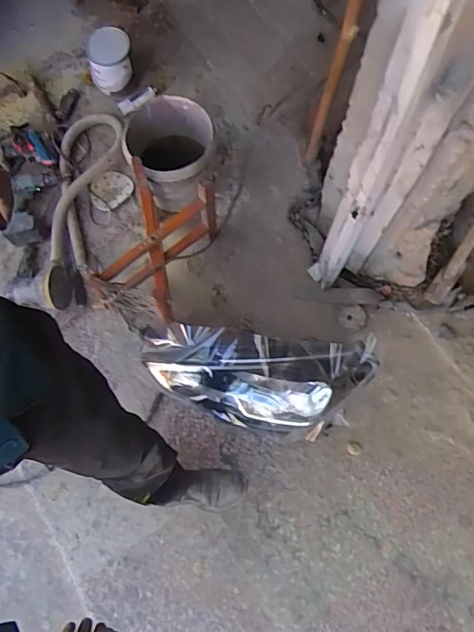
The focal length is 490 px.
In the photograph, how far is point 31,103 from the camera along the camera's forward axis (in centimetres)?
181.6

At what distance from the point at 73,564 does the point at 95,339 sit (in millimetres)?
630

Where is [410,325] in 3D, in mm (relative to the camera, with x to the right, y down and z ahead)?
(531, 29, 1497)

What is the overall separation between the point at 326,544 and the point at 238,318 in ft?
2.25

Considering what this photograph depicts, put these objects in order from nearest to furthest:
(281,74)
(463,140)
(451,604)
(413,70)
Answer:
(413,70), (463,140), (451,604), (281,74)

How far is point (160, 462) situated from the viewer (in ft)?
3.53

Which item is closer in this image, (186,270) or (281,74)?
(186,270)

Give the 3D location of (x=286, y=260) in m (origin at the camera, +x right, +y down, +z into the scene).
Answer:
(0.162, -0.181, 1.593)

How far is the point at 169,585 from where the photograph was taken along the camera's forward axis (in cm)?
130.5

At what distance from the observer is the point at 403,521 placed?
4.395 ft

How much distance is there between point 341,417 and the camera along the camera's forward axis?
1.34 m

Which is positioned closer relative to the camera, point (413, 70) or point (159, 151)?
point (413, 70)

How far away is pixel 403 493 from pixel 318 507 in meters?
0.24

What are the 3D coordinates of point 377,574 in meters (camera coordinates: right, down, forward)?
(0.372, 0.687, 1.301)

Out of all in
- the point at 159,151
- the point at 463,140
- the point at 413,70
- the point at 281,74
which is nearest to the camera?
the point at 413,70

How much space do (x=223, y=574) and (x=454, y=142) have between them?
117.8 centimetres

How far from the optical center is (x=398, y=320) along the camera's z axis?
1501 mm

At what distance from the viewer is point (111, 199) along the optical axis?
167.6 centimetres

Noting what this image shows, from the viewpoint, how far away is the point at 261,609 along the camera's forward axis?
128.7 cm

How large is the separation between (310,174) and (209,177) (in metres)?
0.36

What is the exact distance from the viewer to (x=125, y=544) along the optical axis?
133.6cm

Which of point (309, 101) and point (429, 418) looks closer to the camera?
point (429, 418)

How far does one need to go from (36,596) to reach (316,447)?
849mm
